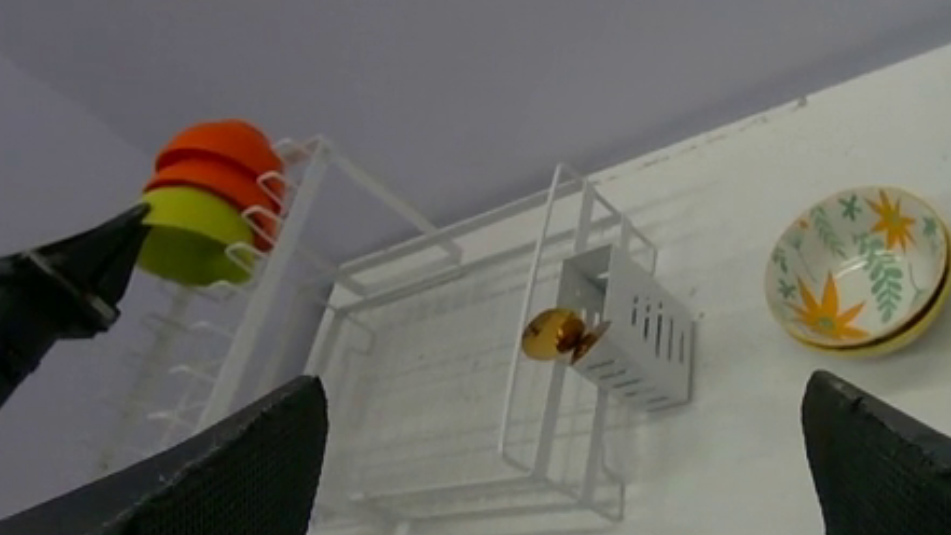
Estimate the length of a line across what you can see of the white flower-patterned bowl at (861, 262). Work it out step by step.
True size ≈ 12.1 cm
Opposite edges: (773, 309), (943, 224)
Apparent size = √((943 - 773)² + (309 - 224)²) = 190 px
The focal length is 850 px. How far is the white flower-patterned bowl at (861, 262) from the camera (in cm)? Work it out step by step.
Distance = focal length · true size / apparent size = 850 · 12.1 / 190 = 54.1 cm
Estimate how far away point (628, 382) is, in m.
0.630
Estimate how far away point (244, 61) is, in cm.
85.4
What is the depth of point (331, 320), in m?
1.072
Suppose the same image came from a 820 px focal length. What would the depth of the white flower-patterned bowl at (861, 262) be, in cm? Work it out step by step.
Distance = focal length · true size / apparent size = 820 · 12.1 / 190 = 52.2 cm
